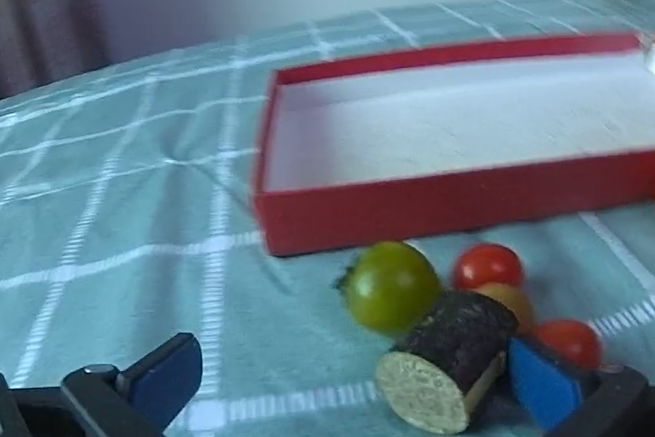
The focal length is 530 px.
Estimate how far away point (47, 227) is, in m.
0.295
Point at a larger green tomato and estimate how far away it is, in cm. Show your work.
Location: (392, 287)
Endpoints: (354, 320), (423, 254)
Apparent span = √((423 - 354)² + (320 - 254)²) = 95 px
Actual span ≈ 3.5 cm
Depth = focal length · actual span / apparent span = 530 · 3.5 / 95 = 19.5 cm
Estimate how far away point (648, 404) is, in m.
0.083
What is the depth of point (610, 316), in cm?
18.6
